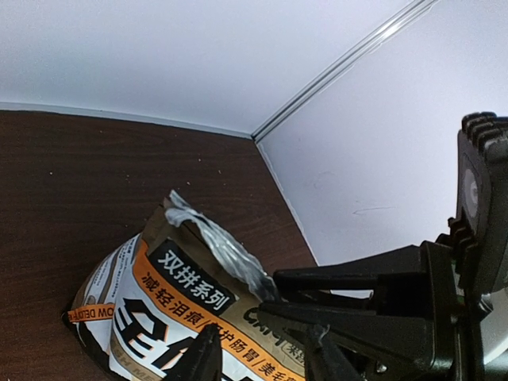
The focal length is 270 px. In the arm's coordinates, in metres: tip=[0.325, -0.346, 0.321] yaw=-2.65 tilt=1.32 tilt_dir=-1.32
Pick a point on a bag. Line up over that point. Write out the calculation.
Bag: at (182, 277)
Where the gripper would land: (146, 362)
Error right in the picture ≈ -0.012 m, after correcting for the viewing angle (in raw pixels, the point is right of the landing spot)
Error up in the picture ≈ 0.044 m
Picture right, in the arm's axes = (cos(yaw), sin(yaw)) = (cos(-2.65), sin(-2.65)) = (-0.882, -0.472)
Picture up, in the arm's axes = (-sin(yaw), cos(yaw)) = (0.472, -0.882)
Move = error right * picture right + error up * picture up = -0.012 * (-0.882, -0.472) + 0.044 * (0.472, -0.882) = (0.031, -0.033) m
New position = tip + move = (0.325, -0.346) + (0.031, -0.033) = (0.356, -0.379) m
Distance to move = sqrt(0.031^2 + (-0.033)^2) = 0.045 m
Lined up before the move (within 0.02 m)? 0.045 >= 0.02, so no
